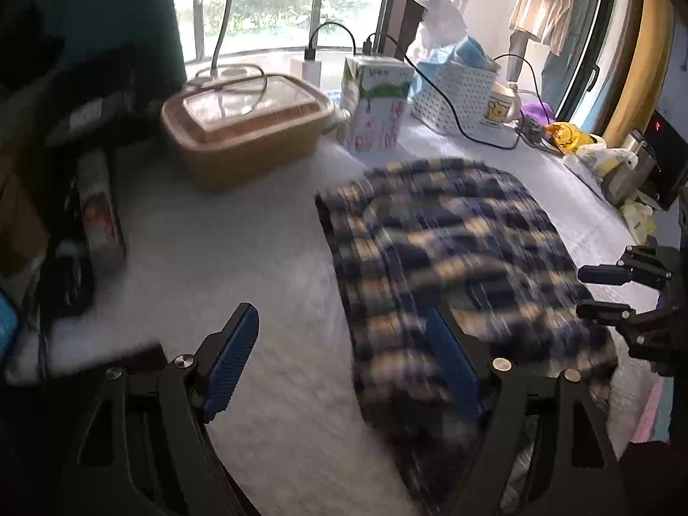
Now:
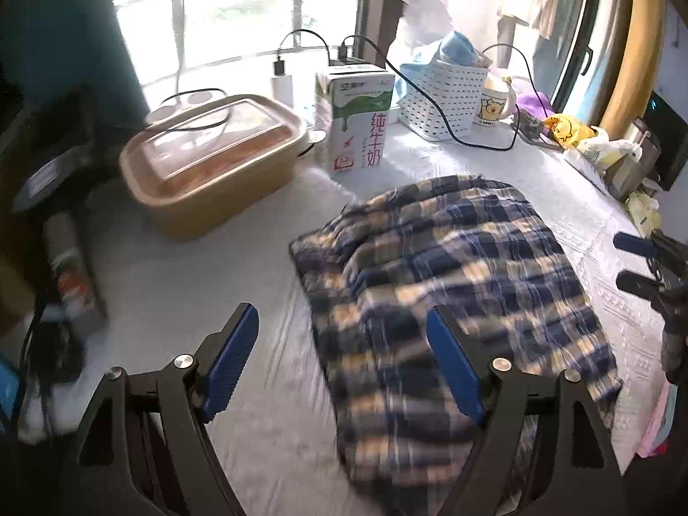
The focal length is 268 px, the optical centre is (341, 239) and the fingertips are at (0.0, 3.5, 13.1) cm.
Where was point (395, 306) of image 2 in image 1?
[408, 245]
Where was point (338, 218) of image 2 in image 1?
[360, 177]
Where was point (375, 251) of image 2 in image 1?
[390, 204]
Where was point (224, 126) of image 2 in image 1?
[260, 95]
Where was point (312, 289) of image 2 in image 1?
[338, 223]
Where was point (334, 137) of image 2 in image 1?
[358, 117]
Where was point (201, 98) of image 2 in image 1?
[236, 73]
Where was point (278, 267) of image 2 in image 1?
[301, 222]
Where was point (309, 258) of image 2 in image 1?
[334, 201]
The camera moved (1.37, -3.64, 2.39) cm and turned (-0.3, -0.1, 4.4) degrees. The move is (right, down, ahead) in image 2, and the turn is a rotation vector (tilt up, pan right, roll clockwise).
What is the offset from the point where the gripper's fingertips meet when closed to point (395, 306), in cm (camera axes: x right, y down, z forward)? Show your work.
Match in image 1: (408, 245)
Lens distortion: small
With the camera's turn undone = (408, 245) rotated by (0.3, 0.1, -4.4) degrees = (409, 238)
Parallax in y = 238 − 306 = -68 px
Pixels from centre = 238 − 239 = -1 px
Depth = (focal length × move down − pixels from centre × move ahead) ÷ parallax = (268 × (-3.64) − (-1) × 2.39) ÷ (-68) = (-975.52 − (-2.39)) ÷ (-68) = -973.13 ÷ (-68) = 14.3 cm
Right of the camera ≈ 3.0 cm
Down from the camera ≈ 3.8 cm
From the fingertips = (right, down, depth) − fingertips = (3.0, 3.8, 14.3) − (0.0, 3.5, 13.1) = (3.0, 0.3, 1.2) cm
Would the fingertips close on that exact spot? maybe
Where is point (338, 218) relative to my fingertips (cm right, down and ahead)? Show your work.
Match in image 1: (360, 177)
Lens distortion: small
With the camera's turn undone = (360, 177) rotated by (0.3, 0.1, -4.4) degrees = (356, 174)
Parallax in y = 174 − 218 = -44 px
Pixels from centre = 174 − 239 = -65 px
Depth = (focal length × move down − pixels from centre × move ahead) ÷ parallax = (268 × (-3.64) − (-65) × 2.39) ÷ (-44) = (-975.52 − (-155.35)) ÷ (-44) = -820.17 ÷ (-44) = 18.6 cm
Right of the camera = (x − centre x) × depth ÷ focal length = (338 − 341) × 18.6 ÷ 268 = -0.2 cm
Down from the camera = (y − centre y) × depth ÷ focal length = (218 − 239) × 18.6 ÷ 268 = -1.5 cm
From the fingertips = (right, down, depth) − fingertips = (-0.2, -1.5, 18.6) − (0.0, 3.5, 13.1) = (-0.2, -5.0, 5.5) cm
Would the fingertips close on that exact spot? no
